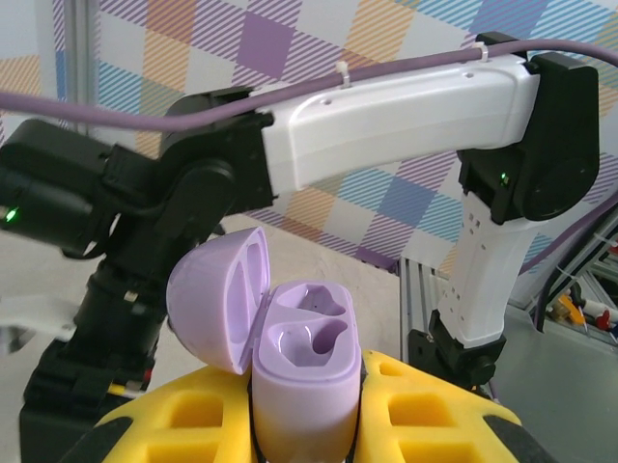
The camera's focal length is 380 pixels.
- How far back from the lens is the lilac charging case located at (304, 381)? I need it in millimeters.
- 60 mm
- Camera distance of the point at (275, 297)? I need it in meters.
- 0.085 m
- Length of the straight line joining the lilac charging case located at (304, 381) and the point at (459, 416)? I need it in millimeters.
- 26 mm
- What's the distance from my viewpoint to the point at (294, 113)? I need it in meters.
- 0.215 m
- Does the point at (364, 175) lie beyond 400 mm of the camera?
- yes
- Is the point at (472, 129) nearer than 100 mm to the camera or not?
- no
